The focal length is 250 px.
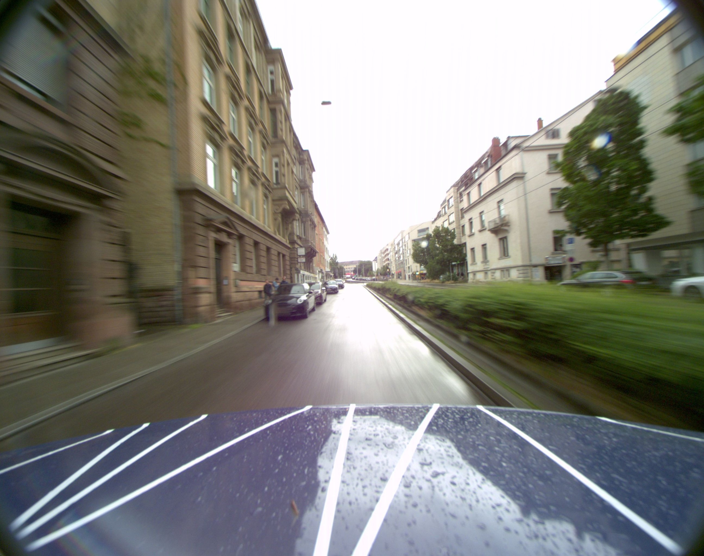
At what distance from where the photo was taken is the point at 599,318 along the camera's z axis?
8.47 ft

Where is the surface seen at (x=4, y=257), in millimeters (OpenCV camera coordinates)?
(-6031, -402, 4273)

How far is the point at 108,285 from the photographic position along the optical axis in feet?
18.7

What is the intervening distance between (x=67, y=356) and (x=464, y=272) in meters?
49.1

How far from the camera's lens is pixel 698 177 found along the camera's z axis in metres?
10.3

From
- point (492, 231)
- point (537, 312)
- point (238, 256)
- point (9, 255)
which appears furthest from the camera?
point (492, 231)

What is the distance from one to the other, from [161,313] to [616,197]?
24115 millimetres

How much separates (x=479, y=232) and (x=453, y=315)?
3217 centimetres

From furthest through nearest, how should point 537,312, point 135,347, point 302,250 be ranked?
1. point 302,250
2. point 135,347
3. point 537,312

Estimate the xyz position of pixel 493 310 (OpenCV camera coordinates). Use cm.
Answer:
(231, 49, 406)

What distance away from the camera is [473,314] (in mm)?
4830

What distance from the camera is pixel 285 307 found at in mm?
9430

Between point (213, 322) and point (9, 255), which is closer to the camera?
point (9, 255)

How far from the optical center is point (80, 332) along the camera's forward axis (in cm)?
504

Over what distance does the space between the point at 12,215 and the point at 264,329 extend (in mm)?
5894

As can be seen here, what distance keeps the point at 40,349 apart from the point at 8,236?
209 centimetres

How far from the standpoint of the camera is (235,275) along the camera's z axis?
1180 cm

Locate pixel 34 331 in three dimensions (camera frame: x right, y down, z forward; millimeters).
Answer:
(-5898, 932, 4579)

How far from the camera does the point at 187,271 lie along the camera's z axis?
8670mm

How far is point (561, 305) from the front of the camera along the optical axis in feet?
11.2

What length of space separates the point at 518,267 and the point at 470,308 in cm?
2602

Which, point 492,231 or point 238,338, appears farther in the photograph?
point 492,231
